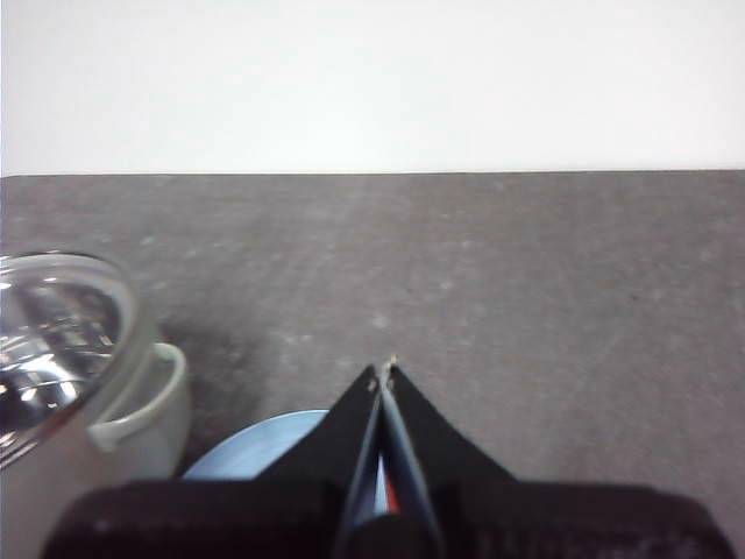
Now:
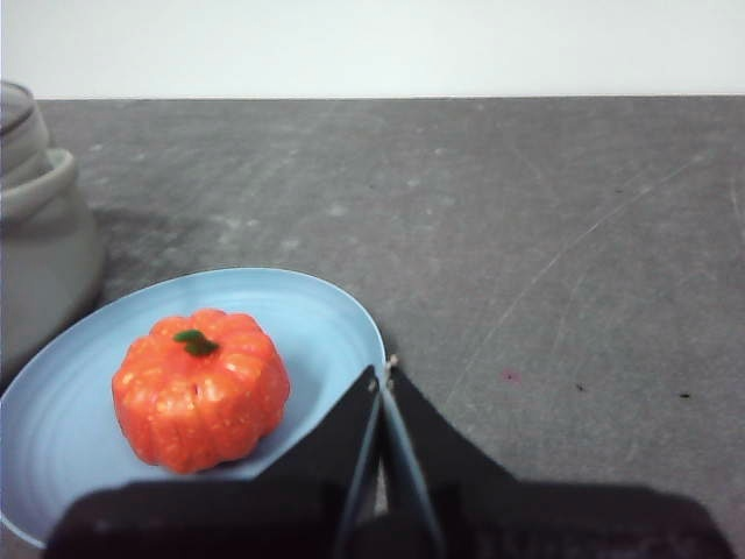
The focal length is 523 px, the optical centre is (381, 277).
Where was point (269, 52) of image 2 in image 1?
[298, 133]
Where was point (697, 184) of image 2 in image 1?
[705, 288]
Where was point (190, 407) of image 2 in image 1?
out of view
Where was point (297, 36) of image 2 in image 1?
[324, 120]
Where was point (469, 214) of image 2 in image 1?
[500, 326]
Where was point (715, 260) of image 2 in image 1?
[721, 383]
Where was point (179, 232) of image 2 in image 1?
[243, 350]
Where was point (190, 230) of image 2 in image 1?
[252, 346]
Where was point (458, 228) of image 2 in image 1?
[491, 344]
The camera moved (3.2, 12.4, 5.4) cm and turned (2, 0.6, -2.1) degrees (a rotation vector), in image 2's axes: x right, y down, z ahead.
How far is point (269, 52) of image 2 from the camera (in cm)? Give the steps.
Match in image 1: (298, 133)
Lens distortion: small
With the camera's turn undone = (298, 133) rotated by (-2, -0.6, 2.1) degrees = (298, 149)
Shift in y = 149 − 52 = 97 px
Pixels from centre = 149 − 277 = -128 px
Depth = (focal length × move down − pixels from centre × move ahead) / shift = (523 × 12.4 − (-128) × 5.4) / 97 = (6485.2 − (-691.2)) / 97 = 7176.4 / 97 = 74.0 cm
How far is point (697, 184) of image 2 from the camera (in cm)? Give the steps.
Match in image 1: (705, 288)
Lens distortion: small
With the camera's turn undone = (705, 288) rotated by (-2, -0.6, 2.1) degrees = (697, 318)
Shift in y = 318 − 184 = 134 px
Pixels from centre = 318 − 277 = 41 px
Depth = (focal length × move down − pixels from centre × move ahead) / shift = (523 × 12.4 − 41 × 5.4) / 134 = (6485.2 − 221.4) / 134 = 6263.8 / 134 = 46.7 cm
